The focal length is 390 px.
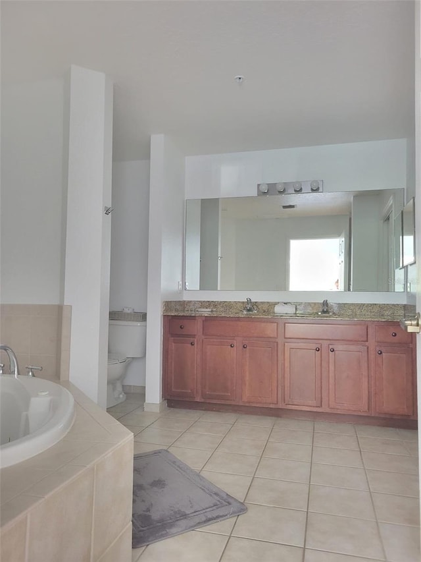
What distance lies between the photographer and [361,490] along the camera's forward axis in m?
1.95

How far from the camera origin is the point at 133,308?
3.99 metres

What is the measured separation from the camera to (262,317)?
10.5ft

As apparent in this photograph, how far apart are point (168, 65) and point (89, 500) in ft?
7.53

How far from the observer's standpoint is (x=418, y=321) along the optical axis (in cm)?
127

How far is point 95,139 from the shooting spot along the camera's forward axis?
245 cm

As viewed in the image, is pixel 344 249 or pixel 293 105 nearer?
pixel 293 105

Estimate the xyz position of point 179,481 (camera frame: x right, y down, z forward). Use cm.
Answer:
(-15, 101, 199)

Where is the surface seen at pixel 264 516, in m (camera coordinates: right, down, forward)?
(0.23, 1.01, 1.69)

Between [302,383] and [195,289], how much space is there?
1382 millimetres

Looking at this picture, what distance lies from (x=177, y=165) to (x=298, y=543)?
3118 mm

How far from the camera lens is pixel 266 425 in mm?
2965

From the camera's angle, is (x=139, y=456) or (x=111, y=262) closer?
(x=139, y=456)

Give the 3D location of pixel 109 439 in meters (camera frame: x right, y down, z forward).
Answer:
(-0.33, 0.52, 1.30)

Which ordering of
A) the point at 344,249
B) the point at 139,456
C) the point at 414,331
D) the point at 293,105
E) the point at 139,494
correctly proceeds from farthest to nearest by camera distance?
1. the point at 344,249
2. the point at 293,105
3. the point at 139,456
4. the point at 139,494
5. the point at 414,331

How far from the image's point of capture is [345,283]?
3.52 m

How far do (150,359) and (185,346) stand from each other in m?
0.32

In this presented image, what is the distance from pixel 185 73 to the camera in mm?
2457

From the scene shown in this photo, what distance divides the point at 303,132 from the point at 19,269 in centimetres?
244

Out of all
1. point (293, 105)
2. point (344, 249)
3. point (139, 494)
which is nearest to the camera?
point (139, 494)

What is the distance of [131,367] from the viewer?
3.91 m

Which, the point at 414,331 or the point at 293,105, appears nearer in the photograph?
the point at 414,331

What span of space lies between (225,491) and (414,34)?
2485 millimetres
